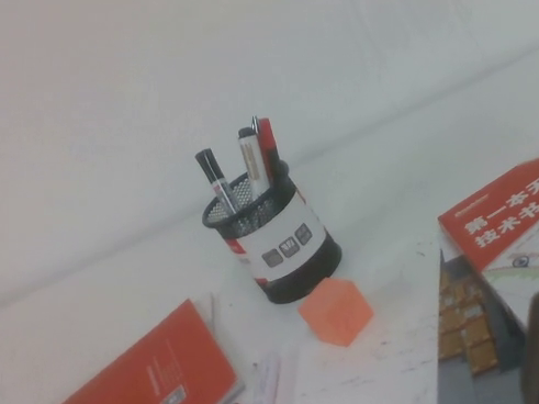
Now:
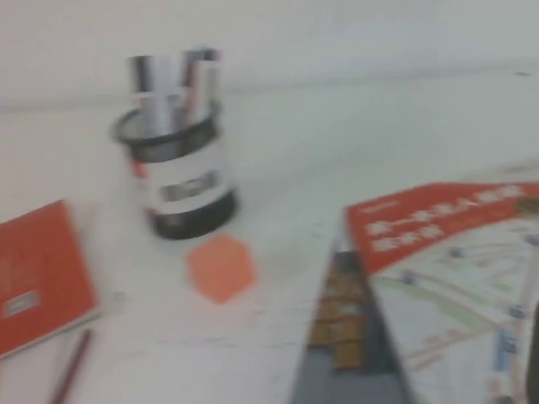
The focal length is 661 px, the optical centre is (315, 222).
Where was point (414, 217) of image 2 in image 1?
[510, 203]
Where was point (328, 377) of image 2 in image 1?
[470, 383]
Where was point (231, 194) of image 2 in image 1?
[327, 244]
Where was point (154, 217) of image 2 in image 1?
[264, 287]
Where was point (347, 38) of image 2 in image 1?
[397, 65]
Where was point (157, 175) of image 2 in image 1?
[252, 246]
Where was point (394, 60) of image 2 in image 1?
[450, 68]
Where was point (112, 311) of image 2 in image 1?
[251, 383]
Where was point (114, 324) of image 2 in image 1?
[256, 395]
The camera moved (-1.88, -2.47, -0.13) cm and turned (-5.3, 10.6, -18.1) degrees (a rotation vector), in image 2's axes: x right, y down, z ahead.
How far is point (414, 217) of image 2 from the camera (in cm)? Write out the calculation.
In image 1: (510, 203)
Lens distortion: small
Corrected for the turn = (510, 203) rotated by (5.3, -10.6, 18.1) degrees = (391, 185)
Shift in y = 185 − 217 = -32 px
Pixels from centre = 185 − 222 = -37 px
Depth = (focal length × move down − pixels from centre × move ahead) / shift = (661 × (-2.47) − (-37) × (-0.13)) / (-32) = (-1632.67 − 4.81) / (-32) = -1637.48 / (-32) = 51.2 cm
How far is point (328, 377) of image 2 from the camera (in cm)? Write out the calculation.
In image 1: (470, 383)
Lens distortion: small
Corrected for the turn = (470, 383) rotated by (5.3, -10.6, 18.1) degrees = (299, 338)
Shift in y = 338 − 377 = -39 px
Pixels from centre = 338 − 222 = 116 px
Depth = (focal length × move down − pixels from centre × move ahead) / shift = (661 × (-2.47) − 116 × (-0.13)) / (-39) = (-1632.67 − (-15.08)) / (-39) = -1617.59 / (-39) = 41.5 cm
